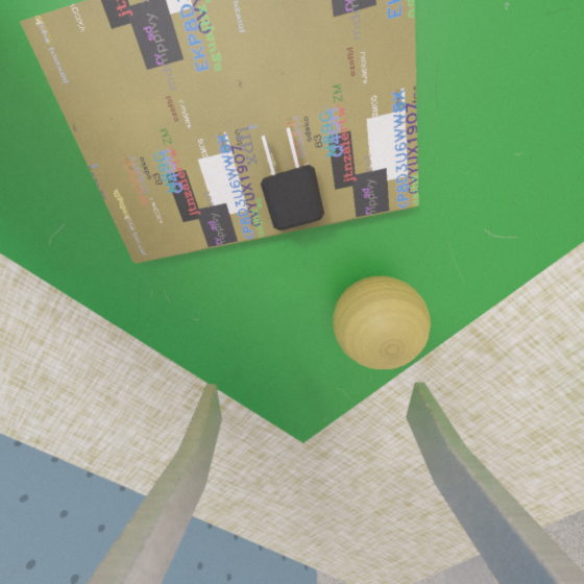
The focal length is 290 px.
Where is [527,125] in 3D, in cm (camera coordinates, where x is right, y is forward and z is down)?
(12.7, 15.6, -9.0)

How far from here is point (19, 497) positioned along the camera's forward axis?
36.1 centimetres

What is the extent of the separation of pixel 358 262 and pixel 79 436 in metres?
0.308

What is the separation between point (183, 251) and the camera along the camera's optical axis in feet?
0.594

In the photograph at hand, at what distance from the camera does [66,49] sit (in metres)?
0.138

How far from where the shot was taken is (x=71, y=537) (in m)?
0.366

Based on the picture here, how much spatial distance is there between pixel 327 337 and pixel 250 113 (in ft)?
0.500

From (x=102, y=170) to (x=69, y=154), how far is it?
0.028 m

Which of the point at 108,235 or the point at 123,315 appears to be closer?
the point at 108,235

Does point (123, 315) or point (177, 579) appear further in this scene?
point (177, 579)

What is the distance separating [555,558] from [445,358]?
0.569 ft

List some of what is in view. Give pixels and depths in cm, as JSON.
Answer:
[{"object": "book", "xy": [213, 99], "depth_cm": 14.6}, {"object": "ball", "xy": [381, 322], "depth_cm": 15.2}, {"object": "plug", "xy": [292, 193], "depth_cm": 14.8}]

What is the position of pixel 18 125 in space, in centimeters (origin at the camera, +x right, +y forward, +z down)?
(-15.4, 16.3, -9.3)

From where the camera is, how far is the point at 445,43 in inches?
5.59

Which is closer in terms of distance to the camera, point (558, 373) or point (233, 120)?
point (233, 120)

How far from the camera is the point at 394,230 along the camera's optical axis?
18.3 centimetres

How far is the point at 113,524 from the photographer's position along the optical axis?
400 mm

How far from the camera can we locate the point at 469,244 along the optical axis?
18.5cm
